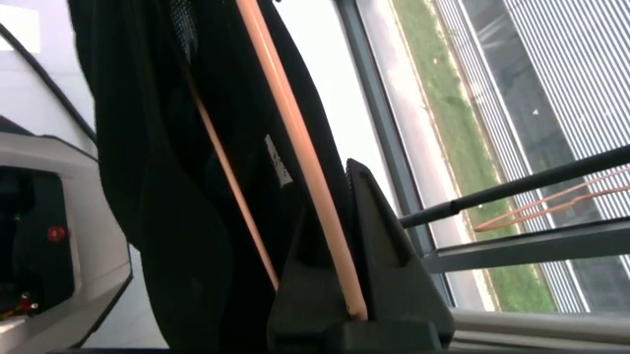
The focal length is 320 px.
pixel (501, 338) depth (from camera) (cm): 94.7
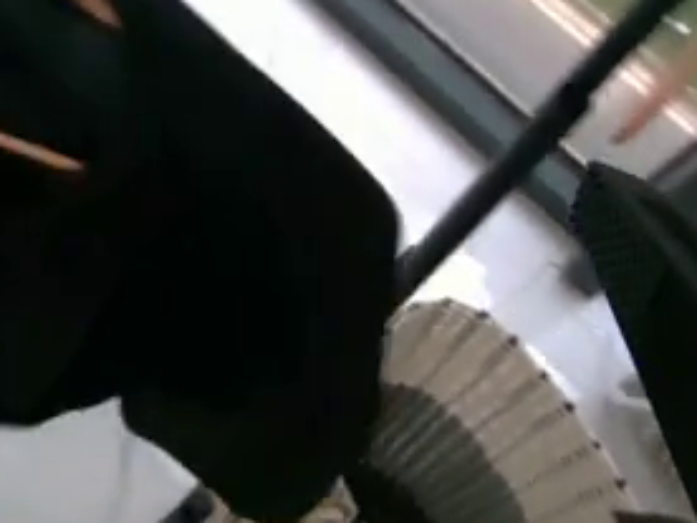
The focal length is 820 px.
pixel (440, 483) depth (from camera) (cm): 117.1
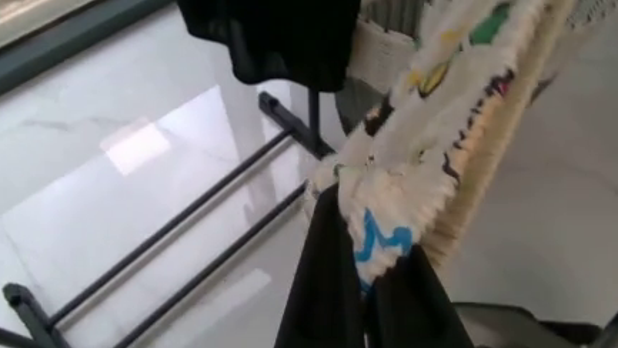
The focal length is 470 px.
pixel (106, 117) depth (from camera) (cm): 138.5
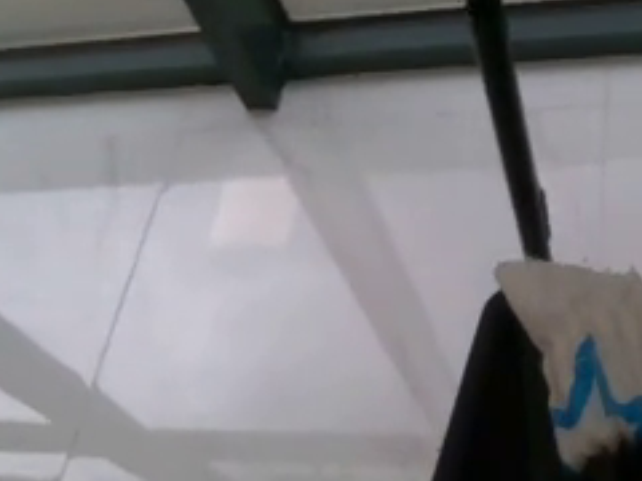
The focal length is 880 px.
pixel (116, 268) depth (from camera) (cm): 167.9
